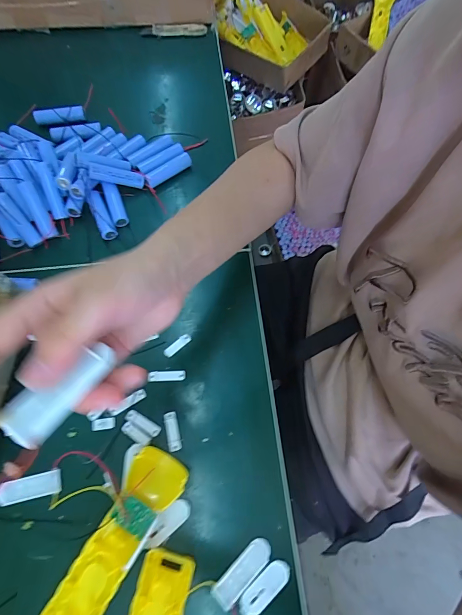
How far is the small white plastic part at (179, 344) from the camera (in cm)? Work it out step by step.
Opposite edges: (165, 356), (189, 335)
Real span ~ 3.6 cm
Apparent span = sqrt((189 - 165)**2 + (356 - 335)**2) = 32 px
Focal length ~ 330 px
Depth = focal length * real span / apparent span = 330 * 3.6 / 32 = 37.1 cm
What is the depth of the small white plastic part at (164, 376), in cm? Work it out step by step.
Opposite edges: (147, 376), (185, 376)
Real span ~ 4.1 cm
Apparent span = 185 - 147 = 38 px
Depth = focal length * real span / apparent span = 330 * 4.1 / 38 = 35.6 cm
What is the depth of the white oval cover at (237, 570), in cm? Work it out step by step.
Opposite edges: (267, 540), (217, 603)
Real span ~ 7.2 cm
Apparent span = sqrt((267 - 217)**2 + (603 - 540)**2) = 80 px
Depth = focal length * real span / apparent span = 330 * 7.2 / 80 = 29.7 cm
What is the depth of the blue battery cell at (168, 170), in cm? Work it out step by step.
Opposite edges: (147, 183), (190, 158)
Real span ~ 6.6 cm
Apparent span = sqrt((190 - 147)**2 + (183 - 158)**2) = 50 px
Depth = focal length * real span / apparent span = 330 * 6.6 / 50 = 43.6 cm
